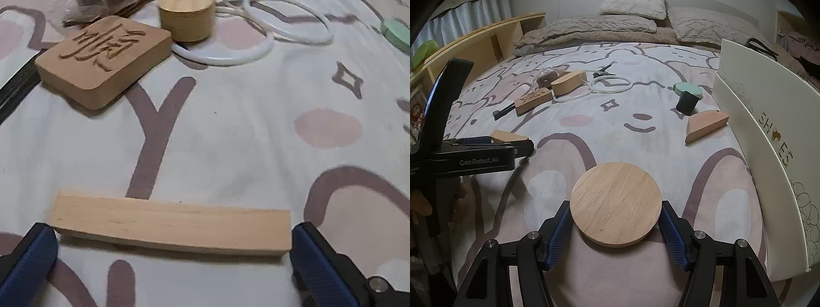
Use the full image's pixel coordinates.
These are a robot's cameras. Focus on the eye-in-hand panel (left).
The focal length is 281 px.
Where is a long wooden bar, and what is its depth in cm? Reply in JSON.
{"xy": [171, 225], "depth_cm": 10.3}
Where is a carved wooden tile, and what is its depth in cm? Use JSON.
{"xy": [104, 60], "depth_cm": 15.5}
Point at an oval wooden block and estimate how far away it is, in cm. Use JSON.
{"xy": [187, 4], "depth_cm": 17.3}
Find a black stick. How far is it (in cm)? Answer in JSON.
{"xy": [5, 100], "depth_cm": 15.5}
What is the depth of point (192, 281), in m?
0.100
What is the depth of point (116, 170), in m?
0.130
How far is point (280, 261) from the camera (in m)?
0.103
